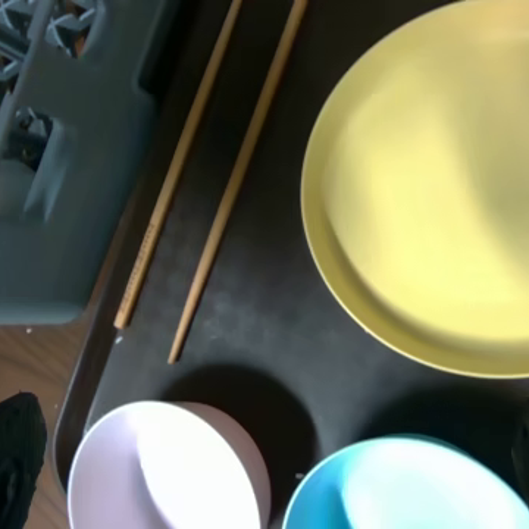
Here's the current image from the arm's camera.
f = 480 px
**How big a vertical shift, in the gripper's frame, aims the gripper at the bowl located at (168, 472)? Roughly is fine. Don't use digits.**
Down by seven inches.

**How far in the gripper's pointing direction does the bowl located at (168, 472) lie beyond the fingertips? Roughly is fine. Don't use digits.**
Six inches.

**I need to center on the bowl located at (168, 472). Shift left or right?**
Left.

